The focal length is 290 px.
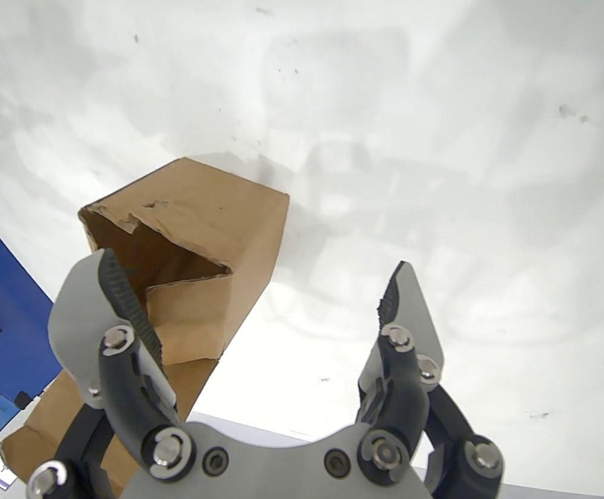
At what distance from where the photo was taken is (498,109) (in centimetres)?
13.0

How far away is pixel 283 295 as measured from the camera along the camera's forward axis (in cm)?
23.7

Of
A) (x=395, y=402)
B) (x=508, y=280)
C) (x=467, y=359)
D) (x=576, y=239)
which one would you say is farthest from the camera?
(x=467, y=359)

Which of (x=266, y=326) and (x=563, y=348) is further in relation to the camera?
(x=266, y=326)

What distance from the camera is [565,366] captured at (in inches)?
7.36

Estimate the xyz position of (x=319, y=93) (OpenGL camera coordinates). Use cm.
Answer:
(0.9, 7.9, -14.9)

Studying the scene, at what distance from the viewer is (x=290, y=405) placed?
0.335 m

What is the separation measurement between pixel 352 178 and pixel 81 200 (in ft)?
0.841

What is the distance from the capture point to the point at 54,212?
28.1 cm

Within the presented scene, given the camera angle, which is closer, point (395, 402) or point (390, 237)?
point (395, 402)

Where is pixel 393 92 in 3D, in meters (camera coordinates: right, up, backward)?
(0.042, 0.073, -0.139)

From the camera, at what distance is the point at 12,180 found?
0.275 meters

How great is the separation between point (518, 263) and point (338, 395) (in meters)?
0.205

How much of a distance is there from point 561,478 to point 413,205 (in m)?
0.308

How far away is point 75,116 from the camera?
0.670 ft

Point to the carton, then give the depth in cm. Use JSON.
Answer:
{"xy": [225, 220], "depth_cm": 14.4}

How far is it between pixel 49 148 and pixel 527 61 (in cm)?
33.5

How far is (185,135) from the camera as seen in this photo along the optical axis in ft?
0.607
